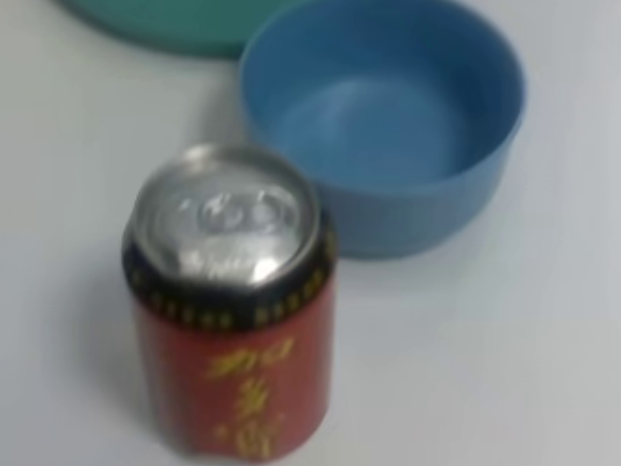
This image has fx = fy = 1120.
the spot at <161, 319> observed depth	0.317 metres.
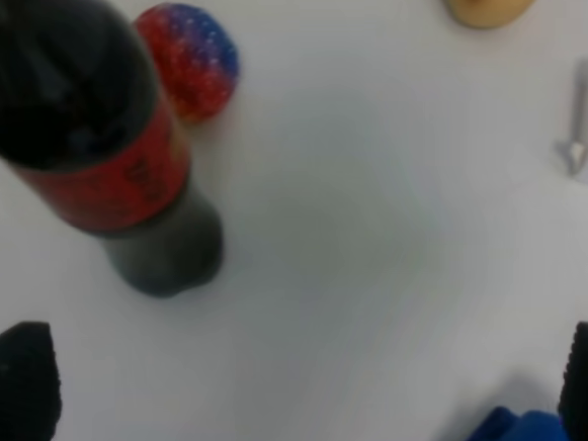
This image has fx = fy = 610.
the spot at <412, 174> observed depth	0.365 metres.
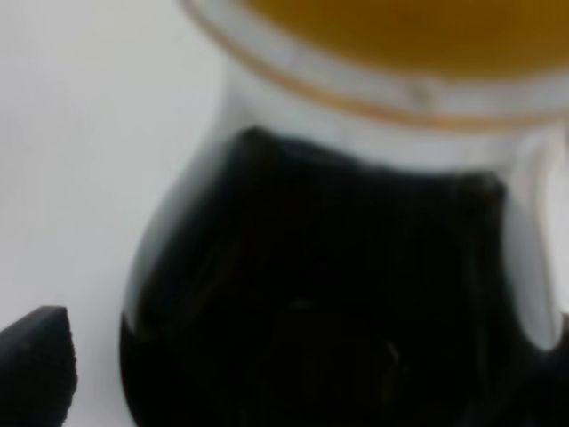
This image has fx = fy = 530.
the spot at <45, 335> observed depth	0.103 metres.
